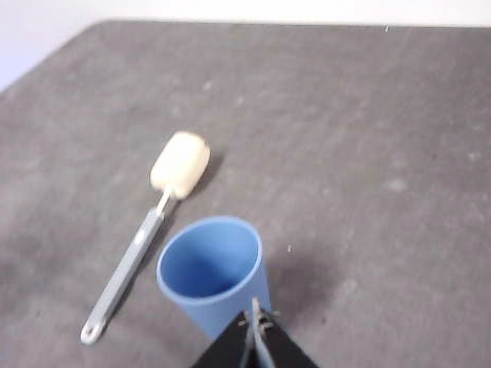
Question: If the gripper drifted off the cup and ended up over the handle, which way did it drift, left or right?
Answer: left

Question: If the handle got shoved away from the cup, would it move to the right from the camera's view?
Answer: no

